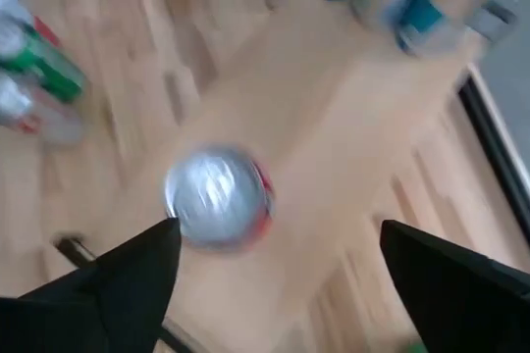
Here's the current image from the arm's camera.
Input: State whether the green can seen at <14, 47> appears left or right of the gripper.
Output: left
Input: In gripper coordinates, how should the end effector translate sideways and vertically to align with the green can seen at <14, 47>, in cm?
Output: 29.4 left; 6.8 up
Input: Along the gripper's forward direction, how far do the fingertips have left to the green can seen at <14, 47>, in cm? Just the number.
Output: 29.4
